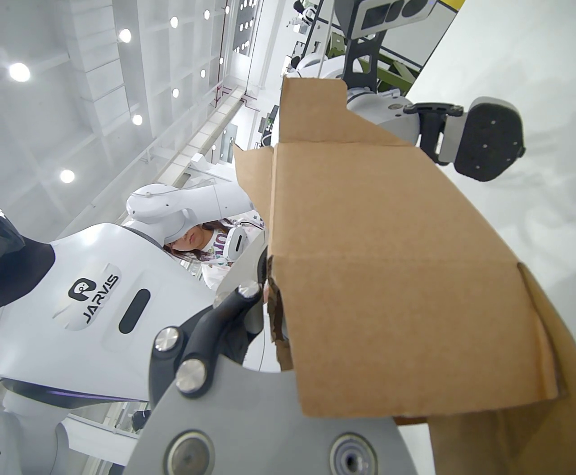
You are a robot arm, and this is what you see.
Input: Depth check: which is nearer the camera, point (x=79, y=148) or point (x=96, y=420)?
Output: point (x=96, y=420)
Input: Depth check: which is nearer the camera, point (x=518, y=198) or point (x=326, y=233)?
Output: point (x=326, y=233)
Input: Depth check: which is nearer the camera, point (x=384, y=218) or point (x=79, y=117)?
Output: point (x=384, y=218)
